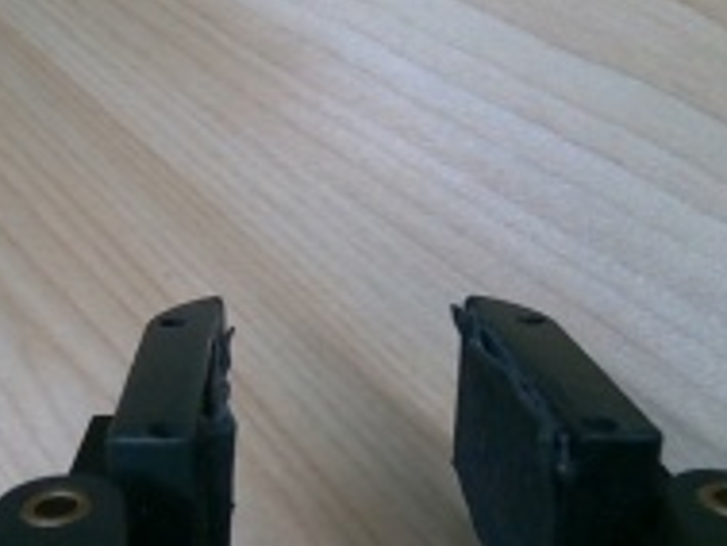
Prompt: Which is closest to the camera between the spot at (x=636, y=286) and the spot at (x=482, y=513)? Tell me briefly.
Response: Looks like the spot at (x=482, y=513).

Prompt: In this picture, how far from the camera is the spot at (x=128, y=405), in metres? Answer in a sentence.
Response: That's 0.073 m.

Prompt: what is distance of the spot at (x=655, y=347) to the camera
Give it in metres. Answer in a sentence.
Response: It's roughly 0.127 m from the lens.

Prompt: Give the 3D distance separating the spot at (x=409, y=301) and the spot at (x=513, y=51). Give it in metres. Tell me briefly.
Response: Roughly 0.050 m.

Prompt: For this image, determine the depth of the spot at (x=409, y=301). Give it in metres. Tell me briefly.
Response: Approximately 0.135 m.

